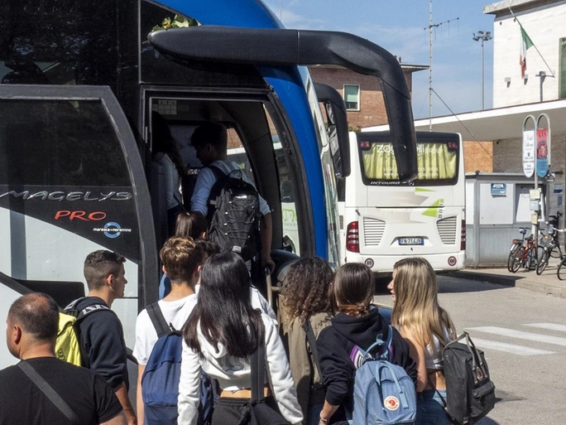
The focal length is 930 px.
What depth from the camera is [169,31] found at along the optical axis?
546cm

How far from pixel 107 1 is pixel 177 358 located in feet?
7.44

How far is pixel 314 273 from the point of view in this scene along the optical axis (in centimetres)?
454

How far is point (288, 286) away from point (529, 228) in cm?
1945

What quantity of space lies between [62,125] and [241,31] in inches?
47.7

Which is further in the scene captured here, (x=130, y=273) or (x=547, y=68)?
(x=547, y=68)

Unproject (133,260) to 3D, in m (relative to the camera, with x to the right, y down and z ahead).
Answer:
(-0.86, 0.28, 5.32)

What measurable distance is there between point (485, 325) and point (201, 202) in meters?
9.07

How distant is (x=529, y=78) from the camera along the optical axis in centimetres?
3485

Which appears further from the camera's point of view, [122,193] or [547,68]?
[547,68]

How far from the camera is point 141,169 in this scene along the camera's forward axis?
5.31m

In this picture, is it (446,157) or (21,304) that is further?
(446,157)

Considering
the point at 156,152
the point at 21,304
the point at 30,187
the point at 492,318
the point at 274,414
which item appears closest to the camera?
the point at 21,304

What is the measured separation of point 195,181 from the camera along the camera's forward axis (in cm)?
659

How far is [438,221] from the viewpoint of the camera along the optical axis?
61.3ft

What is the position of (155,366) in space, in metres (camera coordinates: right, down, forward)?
(-0.59, 0.72, 4.33)

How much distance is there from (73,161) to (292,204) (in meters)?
1.50

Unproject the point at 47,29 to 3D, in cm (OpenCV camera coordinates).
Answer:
(-136, -105, 537)

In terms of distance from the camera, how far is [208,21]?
558 centimetres

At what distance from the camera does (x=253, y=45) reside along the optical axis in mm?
5596

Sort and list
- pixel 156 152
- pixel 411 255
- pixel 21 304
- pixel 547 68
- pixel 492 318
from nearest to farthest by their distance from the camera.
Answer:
1. pixel 21 304
2. pixel 156 152
3. pixel 492 318
4. pixel 411 255
5. pixel 547 68

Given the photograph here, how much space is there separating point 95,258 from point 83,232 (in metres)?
0.74

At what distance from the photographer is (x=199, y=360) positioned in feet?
13.7
